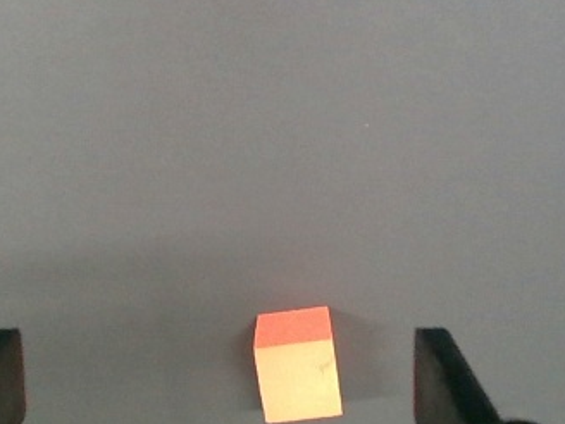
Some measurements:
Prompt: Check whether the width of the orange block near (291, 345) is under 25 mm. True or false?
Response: False.

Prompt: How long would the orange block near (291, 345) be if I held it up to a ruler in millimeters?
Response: 84 mm.

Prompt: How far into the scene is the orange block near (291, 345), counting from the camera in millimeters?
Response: 507 mm.

